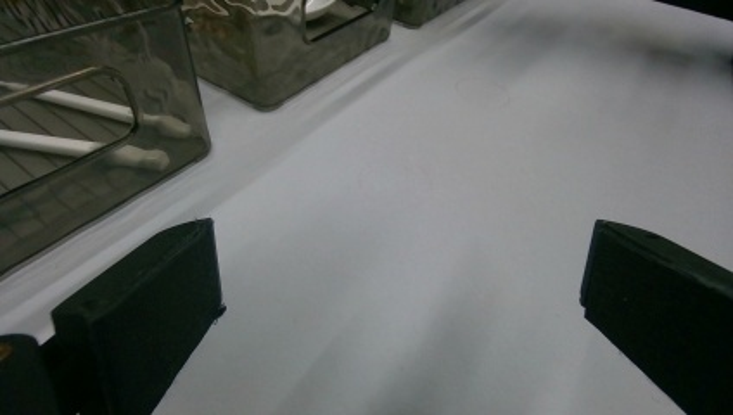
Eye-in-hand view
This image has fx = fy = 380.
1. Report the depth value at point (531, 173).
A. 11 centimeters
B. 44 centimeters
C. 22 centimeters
C.
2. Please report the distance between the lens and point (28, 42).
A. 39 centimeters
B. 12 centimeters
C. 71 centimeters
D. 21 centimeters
B.
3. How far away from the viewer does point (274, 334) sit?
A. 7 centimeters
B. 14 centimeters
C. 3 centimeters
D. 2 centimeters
B.
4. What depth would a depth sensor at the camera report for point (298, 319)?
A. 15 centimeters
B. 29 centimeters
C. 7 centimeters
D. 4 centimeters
A.
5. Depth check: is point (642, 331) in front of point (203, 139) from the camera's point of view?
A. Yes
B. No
A.
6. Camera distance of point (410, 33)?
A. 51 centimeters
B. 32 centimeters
B.
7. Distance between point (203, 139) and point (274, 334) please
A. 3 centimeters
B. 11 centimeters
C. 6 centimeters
B.
